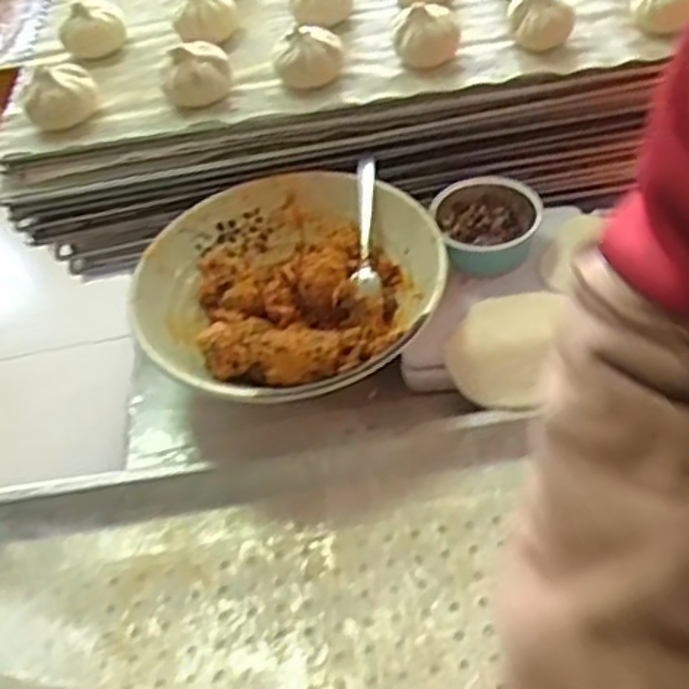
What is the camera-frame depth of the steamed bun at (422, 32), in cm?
66.5
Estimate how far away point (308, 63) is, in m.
0.63
